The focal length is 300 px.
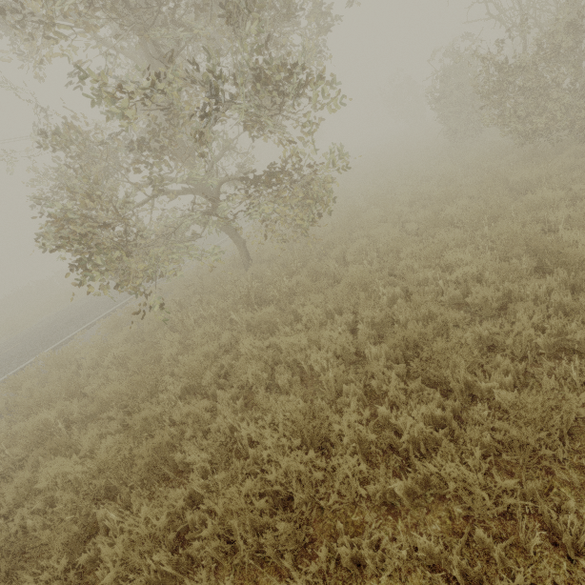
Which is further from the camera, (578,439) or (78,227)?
(78,227)

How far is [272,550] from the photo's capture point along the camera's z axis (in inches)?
109

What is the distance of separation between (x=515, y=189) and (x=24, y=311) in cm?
2773

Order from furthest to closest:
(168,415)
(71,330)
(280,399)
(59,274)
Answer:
(59,274), (71,330), (168,415), (280,399)

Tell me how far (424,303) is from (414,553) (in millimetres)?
3422

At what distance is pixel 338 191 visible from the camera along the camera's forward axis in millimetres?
18169

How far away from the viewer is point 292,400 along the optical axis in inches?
177

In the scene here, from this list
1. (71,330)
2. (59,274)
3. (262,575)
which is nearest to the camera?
(262,575)

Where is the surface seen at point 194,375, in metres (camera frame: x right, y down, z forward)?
(-1.82, 1.55, 5.61)

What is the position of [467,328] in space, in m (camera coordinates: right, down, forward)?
(2.54, 0.52, 4.47)

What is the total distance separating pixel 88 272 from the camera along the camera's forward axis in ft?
19.1

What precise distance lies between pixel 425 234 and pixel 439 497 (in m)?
6.39

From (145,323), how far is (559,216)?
10242mm

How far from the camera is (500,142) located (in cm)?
1224

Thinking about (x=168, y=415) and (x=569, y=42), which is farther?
(x=569, y=42)

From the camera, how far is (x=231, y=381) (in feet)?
18.9

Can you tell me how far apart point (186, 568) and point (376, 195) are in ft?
41.4

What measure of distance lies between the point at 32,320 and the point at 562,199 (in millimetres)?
24989

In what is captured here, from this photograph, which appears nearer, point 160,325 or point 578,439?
point 578,439

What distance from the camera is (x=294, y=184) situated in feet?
25.3

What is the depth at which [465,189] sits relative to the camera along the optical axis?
9.55 m

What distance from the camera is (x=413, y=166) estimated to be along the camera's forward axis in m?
15.3
